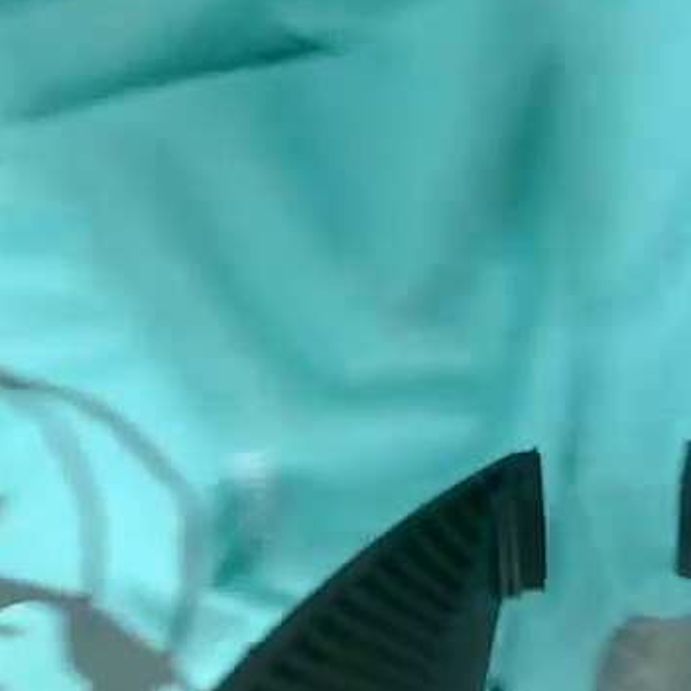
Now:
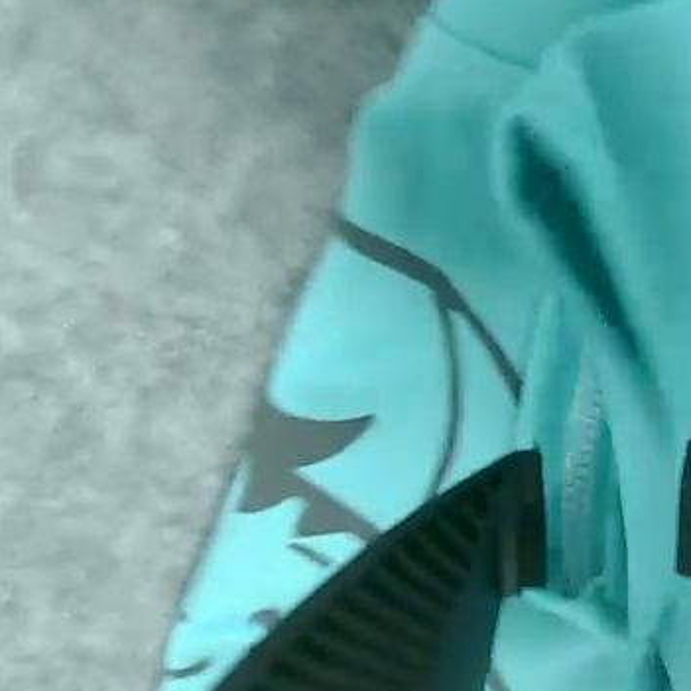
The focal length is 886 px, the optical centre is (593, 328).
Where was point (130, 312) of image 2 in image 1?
out of view
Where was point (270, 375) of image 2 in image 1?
out of view
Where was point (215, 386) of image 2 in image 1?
out of view
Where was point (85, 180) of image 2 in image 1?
out of view
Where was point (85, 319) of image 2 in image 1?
out of view
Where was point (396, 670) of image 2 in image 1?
on the gripper
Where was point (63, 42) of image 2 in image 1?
out of view
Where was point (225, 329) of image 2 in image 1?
out of view
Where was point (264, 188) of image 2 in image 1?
out of view
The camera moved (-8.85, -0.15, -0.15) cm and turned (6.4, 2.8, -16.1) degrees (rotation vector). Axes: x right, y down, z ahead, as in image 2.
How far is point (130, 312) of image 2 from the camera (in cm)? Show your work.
Same point in image 1: out of view, so can't triangulate
Estimated depth ≈ 17.3 cm
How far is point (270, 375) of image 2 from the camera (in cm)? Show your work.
Same point in image 1: out of view, so can't triangulate
Estimated depth ≈ 17.5 cm
